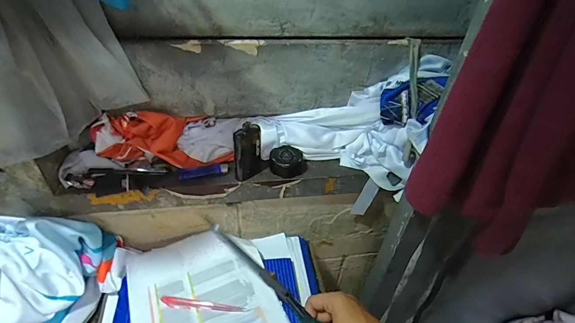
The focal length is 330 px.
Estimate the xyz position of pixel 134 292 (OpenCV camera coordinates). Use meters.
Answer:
(-0.248, 0.214, 0.531)

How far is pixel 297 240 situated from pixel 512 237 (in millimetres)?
353

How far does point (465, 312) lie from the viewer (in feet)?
3.41

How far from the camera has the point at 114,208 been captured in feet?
1.71

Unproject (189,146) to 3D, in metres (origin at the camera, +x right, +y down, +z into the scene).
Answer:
(-0.164, -0.026, 0.550)

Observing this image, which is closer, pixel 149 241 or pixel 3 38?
pixel 3 38

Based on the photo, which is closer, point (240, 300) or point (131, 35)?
point (131, 35)

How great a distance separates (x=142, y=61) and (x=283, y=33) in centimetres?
20.7

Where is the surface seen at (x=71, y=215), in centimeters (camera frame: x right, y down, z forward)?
(-34.3, 8.5, 51.8)

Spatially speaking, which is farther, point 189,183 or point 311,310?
point 189,183

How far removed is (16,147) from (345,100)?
1.554 feet

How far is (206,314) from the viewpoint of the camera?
1.658ft

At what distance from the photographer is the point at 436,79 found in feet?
1.69

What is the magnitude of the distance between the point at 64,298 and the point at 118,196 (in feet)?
0.54

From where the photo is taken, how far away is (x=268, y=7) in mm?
455

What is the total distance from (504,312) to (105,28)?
49.25 inches

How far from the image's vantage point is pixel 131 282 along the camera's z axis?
54.1 cm

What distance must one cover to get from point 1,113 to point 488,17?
0.53 metres

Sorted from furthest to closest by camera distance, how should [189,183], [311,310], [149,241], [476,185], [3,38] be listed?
[149,241], [189,183], [311,310], [476,185], [3,38]

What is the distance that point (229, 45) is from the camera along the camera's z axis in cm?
46.4

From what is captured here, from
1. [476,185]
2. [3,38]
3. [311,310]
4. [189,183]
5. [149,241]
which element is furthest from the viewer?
[149,241]

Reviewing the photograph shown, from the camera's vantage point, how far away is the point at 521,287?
37.02 inches

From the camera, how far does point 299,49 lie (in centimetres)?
48.4
